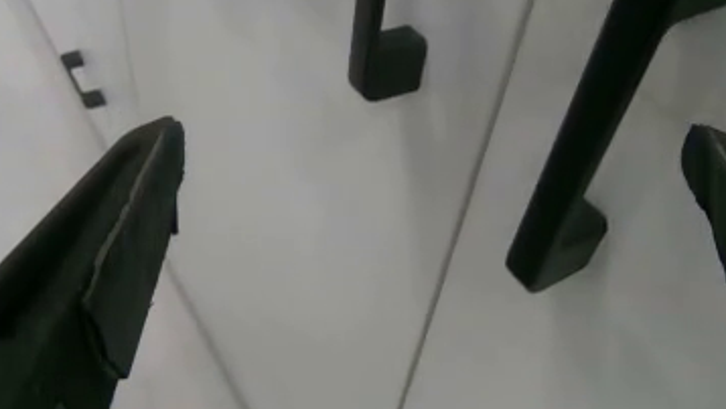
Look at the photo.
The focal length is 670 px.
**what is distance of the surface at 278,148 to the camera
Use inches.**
About 12 inches.

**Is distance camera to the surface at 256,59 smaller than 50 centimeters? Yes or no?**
Yes.

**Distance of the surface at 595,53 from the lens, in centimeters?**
About 12 centimeters.

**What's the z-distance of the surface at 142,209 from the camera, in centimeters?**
About 11 centimeters.

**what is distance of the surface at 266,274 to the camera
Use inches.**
About 15 inches.

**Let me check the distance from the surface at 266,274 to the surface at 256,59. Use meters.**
About 0.14 meters.

